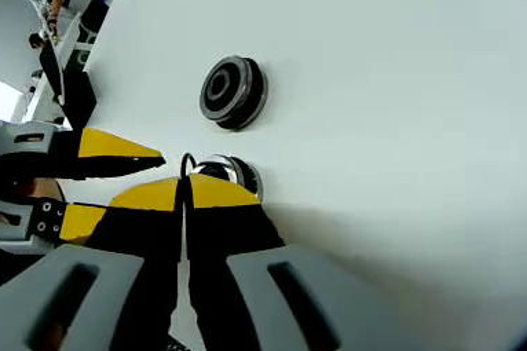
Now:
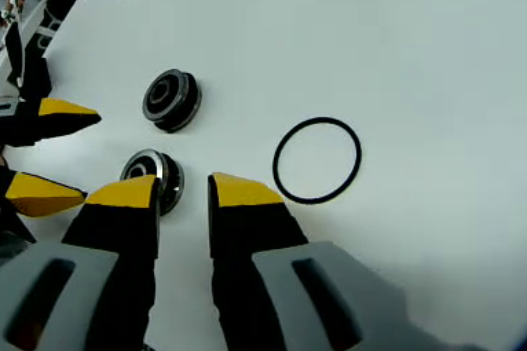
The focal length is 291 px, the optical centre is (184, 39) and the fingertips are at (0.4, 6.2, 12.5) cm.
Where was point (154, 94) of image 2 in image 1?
[213, 88]
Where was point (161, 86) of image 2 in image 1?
[219, 77]
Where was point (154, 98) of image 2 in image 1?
[213, 93]
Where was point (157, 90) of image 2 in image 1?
[215, 83]
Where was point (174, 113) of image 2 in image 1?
[239, 108]
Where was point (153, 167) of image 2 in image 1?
[222, 173]
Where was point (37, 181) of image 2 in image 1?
[93, 210]
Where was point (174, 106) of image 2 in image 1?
[238, 100]
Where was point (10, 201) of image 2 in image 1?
[67, 241]
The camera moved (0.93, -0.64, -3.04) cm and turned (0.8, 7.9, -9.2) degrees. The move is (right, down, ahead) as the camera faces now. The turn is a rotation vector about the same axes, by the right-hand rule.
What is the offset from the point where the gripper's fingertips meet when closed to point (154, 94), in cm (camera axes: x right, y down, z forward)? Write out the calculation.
In image 1: (213, 88)
Lens distortion: small
With the camera's turn undone = (213, 88) rotated by (-0.8, -7.9, 9.2) degrees = (164, 93)
Shift in x = 164 - 154 = 10 px
Pixels from centre = 164 - 184 = -20 px
Depth = (focal length * move right - pixels from centre * move ahead) / shift = (291 * 0.93 - (-20) * (-3.04)) / 10 = (270.63 - 60.8) / 10 = 209.83 / 10 = 21.0 cm
Right of the camera = (x - centre x) * depth / focal length = (154 - 184) * 21.0 / 291 = -2.2 cm
Down from the camera = (y - centre y) * depth / focal length = (94 - 39) * 21.0 / 291 = 4.0 cm
Offset = (right, down, depth) - fingertips = (-2.2, 4.0, 21.0) - (0.4, 6.2, 12.5) = (-2.6, -2.2, 8.5) cm
Between the fingers? no
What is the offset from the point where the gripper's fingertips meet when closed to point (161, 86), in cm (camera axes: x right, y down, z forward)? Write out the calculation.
In image 1: (219, 77)
Lens distortion: small
With the camera's turn undone = (219, 77) rotated by (-0.8, -7.9, 9.2) degrees = (172, 83)
Shift in x = 172 - 161 = 11 px
Pixels from centre = 172 - 184 = -12 px
Depth = (focal length * move right - pixels from centre * move ahead) / shift = (291 * 0.93 - (-12) * (-3.04)) / 11 = (270.63 - 36.48) / 11 = 234.15 / 11 = 21.3 cm
Right of the camera = (x - centre x) * depth / focal length = (161 - 184) * 21.3 / 291 = -1.7 cm
Down from the camera = (y - centre y) * depth / focal length = (86 - 39) * 21.3 / 291 = 3.4 cm
Offset = (right, down, depth) - fingertips = (-1.7, 3.4, 21.3) - (0.4, 6.2, 12.5) = (-2.1, -2.8, 8.8) cm
Between the fingers? no
